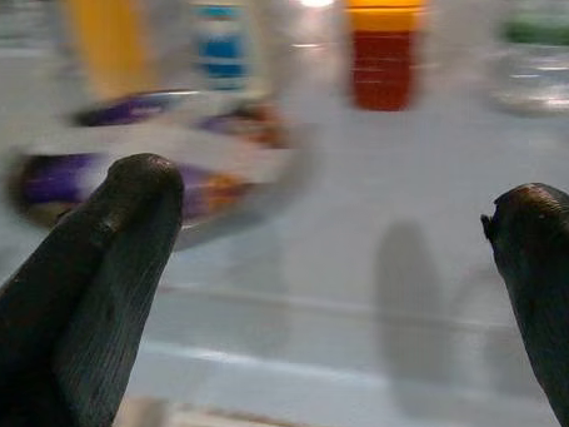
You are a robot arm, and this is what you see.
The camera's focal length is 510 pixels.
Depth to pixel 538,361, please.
8.6 centimetres
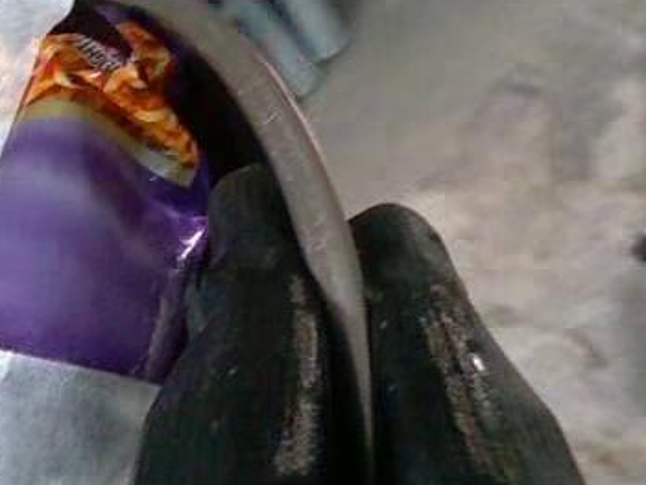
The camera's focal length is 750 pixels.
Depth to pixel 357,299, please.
7.1 centimetres
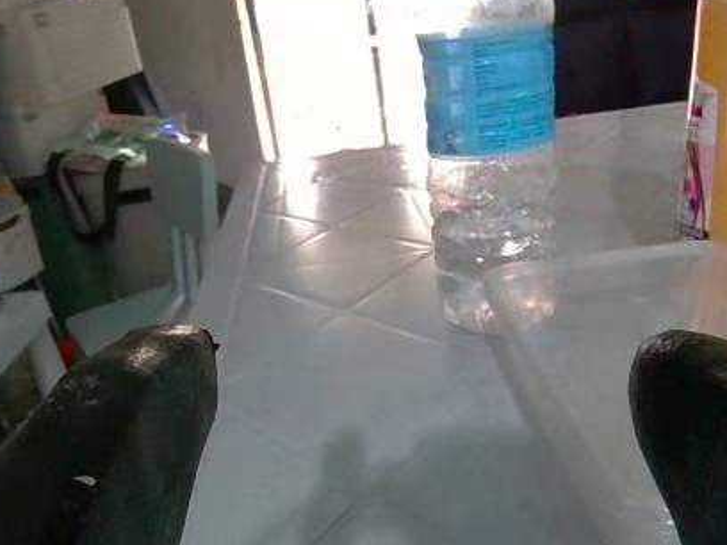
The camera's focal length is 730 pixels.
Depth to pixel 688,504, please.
8.4 centimetres
